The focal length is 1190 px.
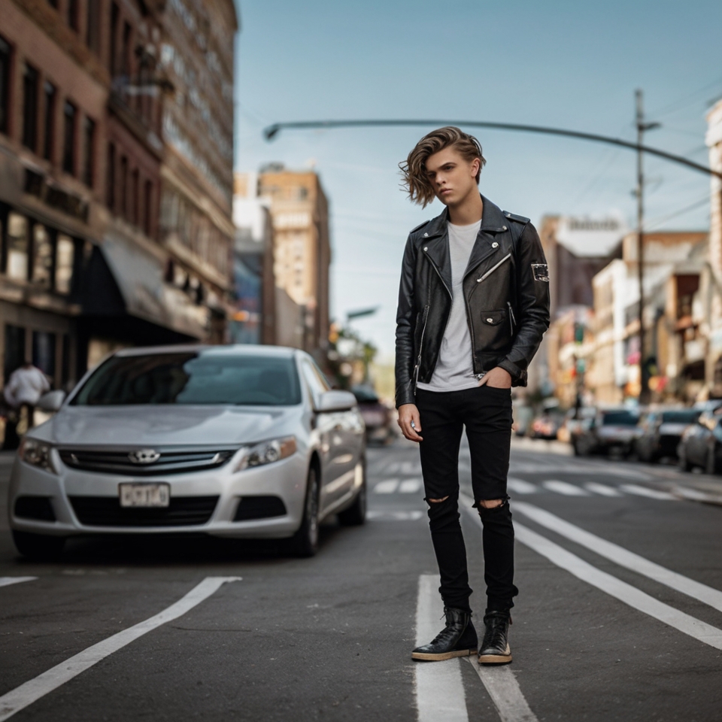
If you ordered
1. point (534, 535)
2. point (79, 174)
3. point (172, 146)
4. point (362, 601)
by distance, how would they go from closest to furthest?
1. point (362, 601)
2. point (534, 535)
3. point (79, 174)
4. point (172, 146)

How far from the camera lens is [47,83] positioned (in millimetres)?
27891

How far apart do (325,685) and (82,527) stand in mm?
3858

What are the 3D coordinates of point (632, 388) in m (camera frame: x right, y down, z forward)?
(15.74, 1.59, 69.19)

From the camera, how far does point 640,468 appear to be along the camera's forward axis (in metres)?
27.1

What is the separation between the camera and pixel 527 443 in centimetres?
6362

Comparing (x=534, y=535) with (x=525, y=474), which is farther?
(x=525, y=474)

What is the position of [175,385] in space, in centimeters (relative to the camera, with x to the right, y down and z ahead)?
(-140, 18, 903)

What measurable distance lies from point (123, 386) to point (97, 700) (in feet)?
17.4

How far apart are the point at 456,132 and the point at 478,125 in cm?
1586

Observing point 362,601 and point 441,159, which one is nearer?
point 441,159

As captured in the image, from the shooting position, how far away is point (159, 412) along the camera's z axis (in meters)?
8.35

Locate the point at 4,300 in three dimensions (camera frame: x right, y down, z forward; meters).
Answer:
(-7.31, -1.24, 24.52)

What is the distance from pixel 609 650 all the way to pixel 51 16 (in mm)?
25674

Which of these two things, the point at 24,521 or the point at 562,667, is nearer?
the point at 562,667

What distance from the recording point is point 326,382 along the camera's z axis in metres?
10.6

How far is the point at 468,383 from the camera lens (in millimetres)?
4625

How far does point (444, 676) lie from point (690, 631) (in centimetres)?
144

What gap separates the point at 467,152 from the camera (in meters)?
4.75

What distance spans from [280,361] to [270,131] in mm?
13877

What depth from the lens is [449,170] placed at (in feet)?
15.5

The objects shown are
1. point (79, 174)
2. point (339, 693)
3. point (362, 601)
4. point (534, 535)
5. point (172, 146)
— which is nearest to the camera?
point (339, 693)

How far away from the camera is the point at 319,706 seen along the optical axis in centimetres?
388
